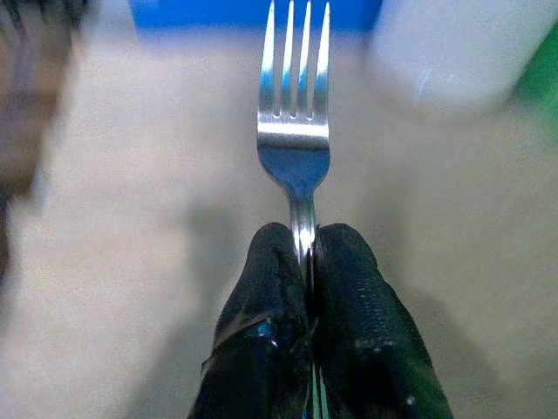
Find the fork. Give the pixel, then the depth in inches.
=> <294, 131>, 4.8 inches
Quick sanity check: pixel <481, 78> more than 6.1 inches out from the camera? Return a boolean.
=> True
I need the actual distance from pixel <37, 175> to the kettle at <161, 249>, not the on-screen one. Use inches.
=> I can't spot any kettle.
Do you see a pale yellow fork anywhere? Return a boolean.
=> False
distance camera pixel <425, 86>
Use inches.
=> Around 9.5 inches.
